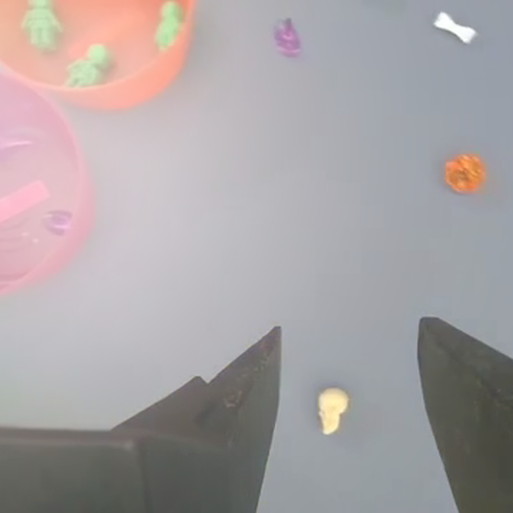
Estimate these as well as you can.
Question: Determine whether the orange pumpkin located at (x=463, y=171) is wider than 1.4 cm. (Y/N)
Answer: Y

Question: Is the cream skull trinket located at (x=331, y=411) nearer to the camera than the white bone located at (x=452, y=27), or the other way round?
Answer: the cream skull trinket

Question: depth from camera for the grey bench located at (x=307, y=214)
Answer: 27.3 cm

